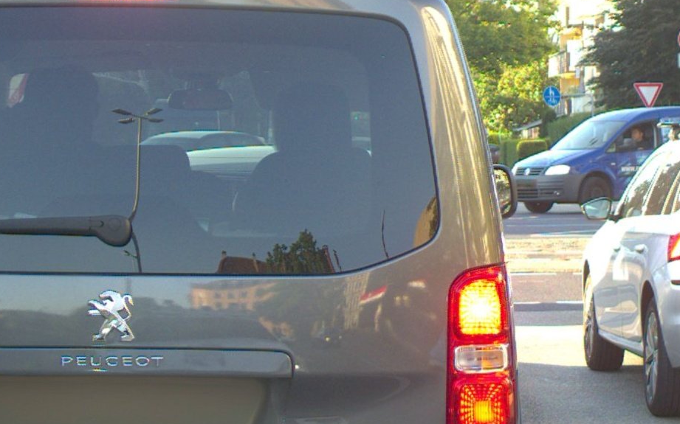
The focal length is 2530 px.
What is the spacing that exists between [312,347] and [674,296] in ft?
26.3

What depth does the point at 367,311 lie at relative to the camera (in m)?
5.50

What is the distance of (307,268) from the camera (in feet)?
18.1

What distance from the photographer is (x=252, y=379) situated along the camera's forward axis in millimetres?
5515

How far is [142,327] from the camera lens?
5.48m

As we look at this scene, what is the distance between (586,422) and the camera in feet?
44.9

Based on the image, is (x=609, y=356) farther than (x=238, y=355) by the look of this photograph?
Yes

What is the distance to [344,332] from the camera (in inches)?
217

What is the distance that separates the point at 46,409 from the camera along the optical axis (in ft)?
18.0

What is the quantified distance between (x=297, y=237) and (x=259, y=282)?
0.13 meters

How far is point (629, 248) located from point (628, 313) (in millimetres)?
449

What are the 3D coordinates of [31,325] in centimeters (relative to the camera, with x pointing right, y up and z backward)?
(-67, -25, -549)

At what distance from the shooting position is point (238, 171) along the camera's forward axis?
546cm

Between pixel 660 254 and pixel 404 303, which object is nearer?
pixel 404 303

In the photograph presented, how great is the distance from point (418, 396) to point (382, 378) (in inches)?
3.4

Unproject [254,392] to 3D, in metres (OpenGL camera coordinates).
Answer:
(-0.18, -0.38, -5.42)

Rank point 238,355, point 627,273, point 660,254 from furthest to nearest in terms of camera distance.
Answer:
point 627,273 → point 660,254 → point 238,355

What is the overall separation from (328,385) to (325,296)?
0.20 metres

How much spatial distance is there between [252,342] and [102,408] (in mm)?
352

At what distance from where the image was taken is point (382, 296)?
5.52 metres

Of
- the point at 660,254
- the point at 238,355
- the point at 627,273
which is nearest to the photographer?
the point at 238,355

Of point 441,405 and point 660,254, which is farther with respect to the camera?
point 660,254

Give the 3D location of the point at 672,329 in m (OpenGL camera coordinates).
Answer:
(1.75, -0.61, -13.39)
